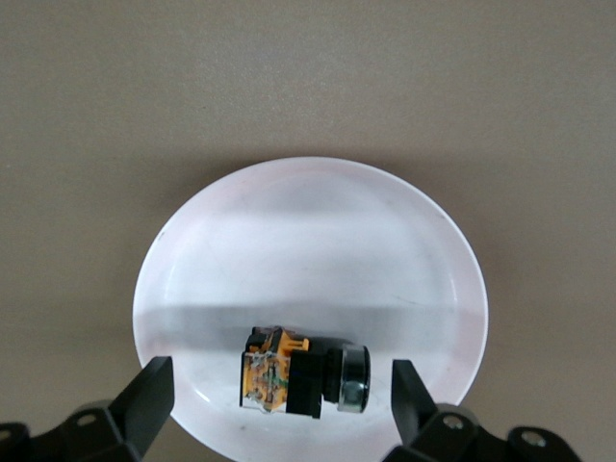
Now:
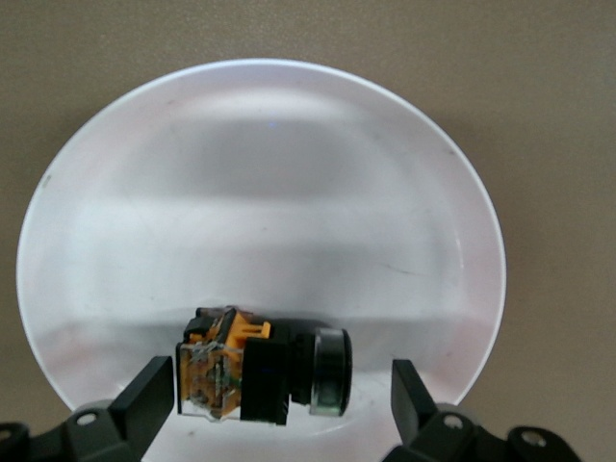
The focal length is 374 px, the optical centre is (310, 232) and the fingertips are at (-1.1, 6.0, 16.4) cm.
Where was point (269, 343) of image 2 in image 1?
[308, 354]
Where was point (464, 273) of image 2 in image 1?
[457, 305]
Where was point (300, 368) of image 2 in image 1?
[331, 374]
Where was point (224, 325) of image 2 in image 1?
[274, 340]
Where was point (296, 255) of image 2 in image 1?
[328, 288]
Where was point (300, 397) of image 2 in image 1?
[331, 397]
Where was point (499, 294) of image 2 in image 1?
[483, 322]
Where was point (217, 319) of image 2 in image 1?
[268, 335]
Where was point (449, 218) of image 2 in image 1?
[445, 263]
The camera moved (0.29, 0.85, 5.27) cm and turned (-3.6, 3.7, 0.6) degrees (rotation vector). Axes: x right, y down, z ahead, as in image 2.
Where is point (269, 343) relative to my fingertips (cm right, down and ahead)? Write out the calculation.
Same point in image 1: (308, 354)
Lens distortion: small
Corrected for the turn = (308, 354) rotated by (3.6, -3.7, -0.6) degrees = (285, 329)
Disparity in x = 285 − 269 = 16 px
Pixels from centre = 285 − 310 = -25 px
Depth = (focal length × move right − pixels from centre × move ahead) ÷ disparity = (374 × 0.29 − (-25) × 5.27) ÷ 16 = (108.46 − (-131.75)) ÷ 16 = 240.21 ÷ 16 = 15.0 cm
Right of the camera = (x − centre x) × depth ÷ focal length = (269 − 310) × 15.0 ÷ 374 = -1.6 cm
Down from the camera = (y − centre y) × depth ÷ focal length = (343 − 232) × 15.0 ÷ 374 = 4.5 cm
Offset = (right, down, depth) − fingertips = (-1.6, 4.5, 15.0) − (-1.1, 6.0, 16.4) = (-0.5, -1.5, -1.4) cm
Is that point where the fingertips would close? maybe
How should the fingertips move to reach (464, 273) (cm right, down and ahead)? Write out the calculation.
Same point in image 1: (457, 305)
Lens distortion: small
Corrected for the turn = (457, 305) rotated by (3.6, -3.7, -0.6) degrees = (429, 278)
Disparity in x = 429 − 464 = -35 px
Pixels from centre = 429 − 310 = 119 px
Depth = (focal length × move right − pixels from centre × move ahead) ÷ disparity = (374 × 0.29 − 119 × 5.27) ÷ (-35) = (108.46 − 627.13) ÷ (-35) = -518.67 ÷ (-35) = 14.8 cm
Right of the camera = (x − centre x) × depth ÷ focal length = (464 − 310) × 14.8 ÷ 374 = 6.1 cm
Down from the camera = (y − centre y) × depth ÷ focal length = (273 − 232) × 14.8 ÷ 374 = 1.6 cm
Offset = (right, down, depth) − fingertips = (6.1, 1.6, 14.8) − (-1.1, 6.0, 16.4) = (7.2, -4.4, -1.6) cm
Is that point where the fingertips would close? no
